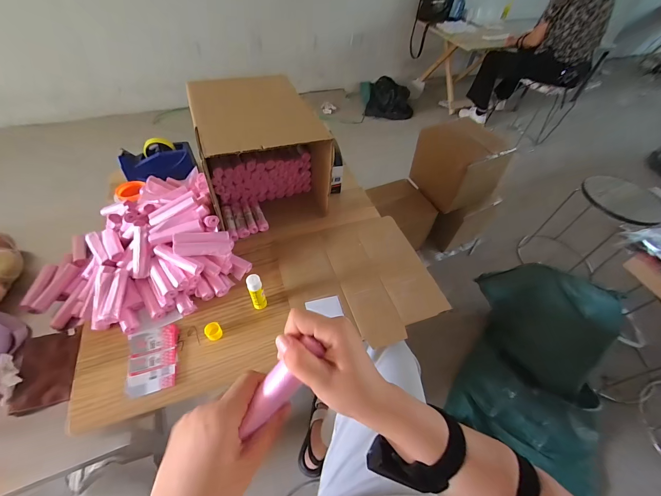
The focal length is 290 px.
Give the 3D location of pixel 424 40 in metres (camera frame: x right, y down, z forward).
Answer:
(0.761, -1.686, 2.332)

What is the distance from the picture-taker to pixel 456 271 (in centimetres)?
136.9

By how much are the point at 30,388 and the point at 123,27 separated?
7.767 feet

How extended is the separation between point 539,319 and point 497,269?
17.08 inches

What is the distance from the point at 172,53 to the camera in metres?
2.096

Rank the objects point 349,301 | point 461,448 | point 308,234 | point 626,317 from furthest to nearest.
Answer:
point 626,317, point 308,234, point 349,301, point 461,448

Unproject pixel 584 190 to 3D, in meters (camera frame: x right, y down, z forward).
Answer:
(1.035, -0.235, 1.168)

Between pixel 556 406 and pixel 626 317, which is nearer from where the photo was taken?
pixel 556 406

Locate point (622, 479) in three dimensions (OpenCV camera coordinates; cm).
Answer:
(98.5, 77.9, 96.8)

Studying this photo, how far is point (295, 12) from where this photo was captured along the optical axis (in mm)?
2099

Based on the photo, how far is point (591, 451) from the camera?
0.863 meters

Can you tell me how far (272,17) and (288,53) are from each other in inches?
9.43

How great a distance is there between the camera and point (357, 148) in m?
2.358

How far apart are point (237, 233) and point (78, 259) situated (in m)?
0.408

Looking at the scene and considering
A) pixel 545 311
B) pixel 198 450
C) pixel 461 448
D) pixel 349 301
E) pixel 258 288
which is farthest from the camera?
pixel 545 311

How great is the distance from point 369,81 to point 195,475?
2.798 meters

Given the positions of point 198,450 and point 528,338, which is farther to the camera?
point 528,338

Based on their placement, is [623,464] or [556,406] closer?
[556,406]

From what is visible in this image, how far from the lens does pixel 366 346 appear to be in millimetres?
628

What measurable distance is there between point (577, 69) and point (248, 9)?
2233mm

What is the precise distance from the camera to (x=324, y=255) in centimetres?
75.7

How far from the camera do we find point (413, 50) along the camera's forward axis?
2.380 m

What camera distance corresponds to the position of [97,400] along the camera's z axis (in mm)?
546
